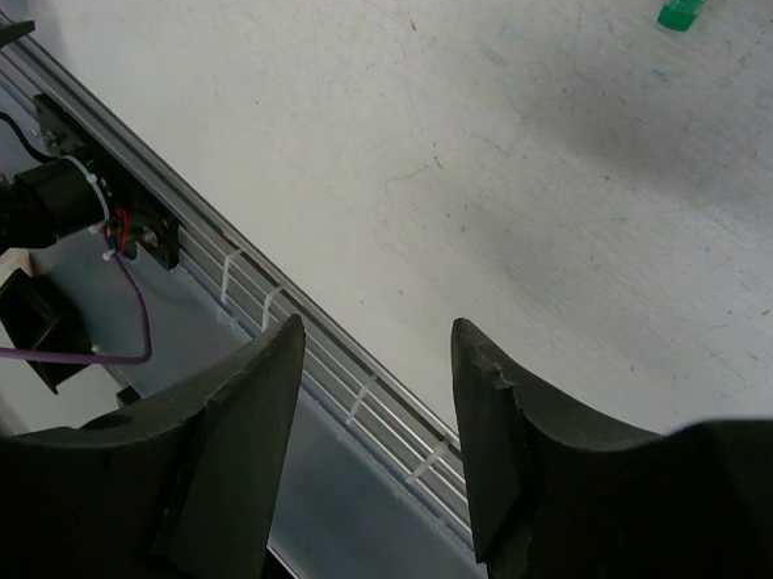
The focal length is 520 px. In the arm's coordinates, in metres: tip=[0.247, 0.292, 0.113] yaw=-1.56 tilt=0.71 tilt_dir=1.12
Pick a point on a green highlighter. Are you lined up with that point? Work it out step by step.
Green highlighter: at (679, 15)
Going straight down, the gripper lands at: (528, 207)
Error right in the picture: about 0.039 m
Error up in the picture: about 0.078 m
Picture right, in the arm's axes = (cos(yaw), sin(yaw)) = (cos(-1.56), sin(-1.56)) = (0.011, -1.000)
Picture up, in the arm's axes = (-sin(yaw), cos(yaw)) = (1.000, 0.011)
Move = error right * picture right + error up * picture up = 0.039 * (0.011, -1.000) + 0.078 * (1.000, 0.011) = (0.078, -0.038) m
Target = tip + move = (0.247, 0.292) + (0.078, -0.038) = (0.325, 0.254) m
Distance to move = sqrt(0.078^2 + (-0.038)^2) = 0.087 m
Lined up (within 0.02 m)? 0.087 >= 0.02, so no
